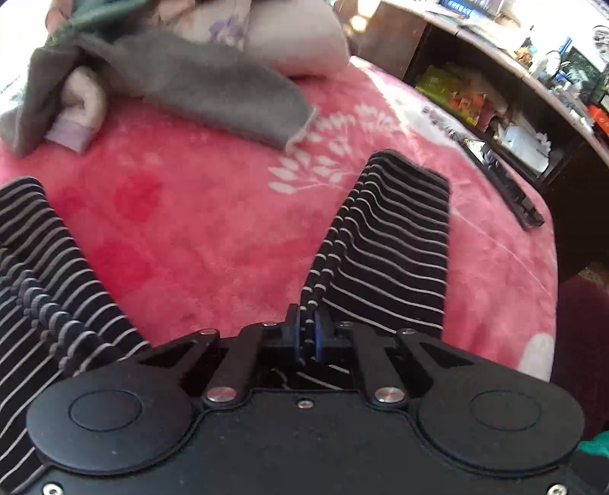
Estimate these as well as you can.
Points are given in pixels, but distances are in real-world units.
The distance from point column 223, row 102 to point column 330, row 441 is 25.1 centimeters.
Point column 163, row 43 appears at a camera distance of 20.1 centimeters.
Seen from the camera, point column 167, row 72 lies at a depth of 20.0 centimeters.
